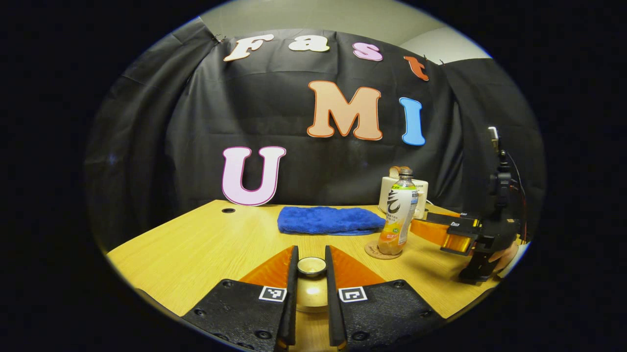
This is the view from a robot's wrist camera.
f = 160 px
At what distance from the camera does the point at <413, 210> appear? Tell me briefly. The z-distance from the camera to the point at <413, 210> is 26.4 centimeters.
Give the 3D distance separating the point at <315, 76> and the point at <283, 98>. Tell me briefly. Between the point at <315, 76> and the point at <283, 98>, the distance is 21.1 centimeters.
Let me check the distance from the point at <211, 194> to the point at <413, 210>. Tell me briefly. A string stretched from the point at <211, 194> to the point at <413, 210> would measure 84.5 centimeters.
